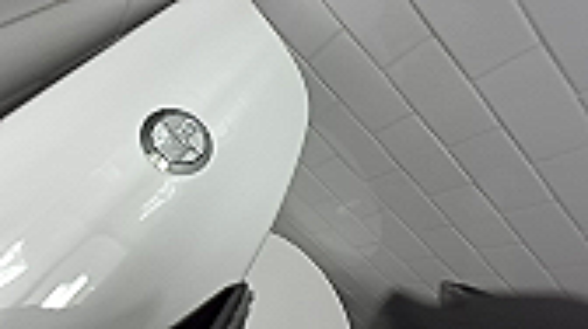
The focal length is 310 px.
<question>Tell me how wide the round flush button is. No need to be exact. Reply in plain English.</question>
<answer>That'd be about 56 mm.</answer>
<question>Based on this photo, what's the distance between the round flush button and the lid? No need to be exact. Reply in plain English.</question>
<answer>Just about 548 mm.</answer>
<question>depth from camera for the round flush button
No need to be exact. Reply in plain English.</question>
<answer>Estimated at 257 mm.</answer>
